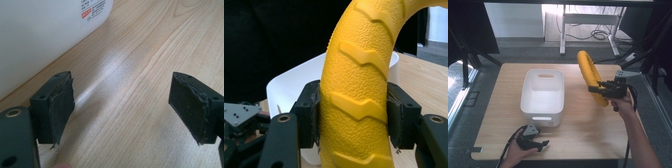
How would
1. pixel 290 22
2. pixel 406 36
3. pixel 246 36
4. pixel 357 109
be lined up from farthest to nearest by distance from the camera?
pixel 406 36 → pixel 290 22 → pixel 246 36 → pixel 357 109

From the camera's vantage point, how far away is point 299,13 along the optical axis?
1.219 metres

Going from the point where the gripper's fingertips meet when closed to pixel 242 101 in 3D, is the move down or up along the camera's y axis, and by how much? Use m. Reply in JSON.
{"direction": "down", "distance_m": 0.133}

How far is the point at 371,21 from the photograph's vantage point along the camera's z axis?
7.5 centimetres

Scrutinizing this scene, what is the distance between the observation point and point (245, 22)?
1074mm

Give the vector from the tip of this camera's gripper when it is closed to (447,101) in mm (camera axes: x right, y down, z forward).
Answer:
(244, 34, 230)

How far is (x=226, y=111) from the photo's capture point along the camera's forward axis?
296mm

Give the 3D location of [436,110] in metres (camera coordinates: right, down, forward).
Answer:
(0.224, 0.059, 0.335)

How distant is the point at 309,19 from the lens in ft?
4.169

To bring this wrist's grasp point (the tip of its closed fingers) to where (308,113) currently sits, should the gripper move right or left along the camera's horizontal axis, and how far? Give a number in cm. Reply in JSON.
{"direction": "left", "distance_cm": 2.3}

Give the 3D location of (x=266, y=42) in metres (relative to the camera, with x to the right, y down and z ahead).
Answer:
(-0.539, -0.327, 1.194)

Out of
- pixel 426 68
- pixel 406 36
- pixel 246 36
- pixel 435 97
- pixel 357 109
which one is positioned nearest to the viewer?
pixel 357 109

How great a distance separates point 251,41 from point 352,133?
1.281 meters

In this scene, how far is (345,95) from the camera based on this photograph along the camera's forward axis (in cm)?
7.3

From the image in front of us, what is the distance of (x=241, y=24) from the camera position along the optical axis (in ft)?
3.494

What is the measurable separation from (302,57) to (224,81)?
0.621 metres

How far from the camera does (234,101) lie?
1219mm

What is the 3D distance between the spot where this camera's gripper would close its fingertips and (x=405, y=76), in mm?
400

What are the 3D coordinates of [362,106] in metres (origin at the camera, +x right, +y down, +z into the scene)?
(0.013, 0.011, 0.071)

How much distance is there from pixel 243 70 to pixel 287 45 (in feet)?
1.259

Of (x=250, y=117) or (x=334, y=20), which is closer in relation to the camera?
(x=250, y=117)

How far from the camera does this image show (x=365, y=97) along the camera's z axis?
0.073 meters

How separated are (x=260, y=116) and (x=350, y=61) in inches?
13.69

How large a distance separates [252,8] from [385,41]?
1282mm

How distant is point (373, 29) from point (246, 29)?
1.264 meters

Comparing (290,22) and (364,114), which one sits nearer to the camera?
(364,114)

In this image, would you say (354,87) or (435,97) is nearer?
(354,87)
